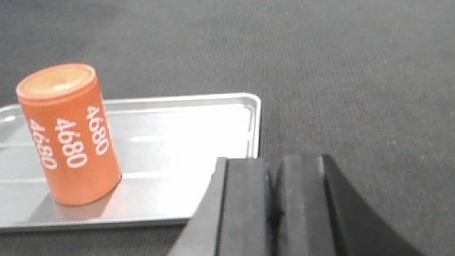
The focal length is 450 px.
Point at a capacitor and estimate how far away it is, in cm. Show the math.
Pixel: (70, 133)
Endpoints: (51, 67), (95, 201)
Size in pixels = √((95 - 51)² + (201 - 67)²) = 141 px
True size ≈ 9.3 cm
Depth = focal length · true size / size in pixels = 450 · 9.3 / 141 = 29.7 cm
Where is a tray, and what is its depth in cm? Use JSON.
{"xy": [186, 143], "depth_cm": 35.1}
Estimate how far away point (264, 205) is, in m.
0.09
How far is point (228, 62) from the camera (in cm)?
47.3
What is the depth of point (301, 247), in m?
0.08
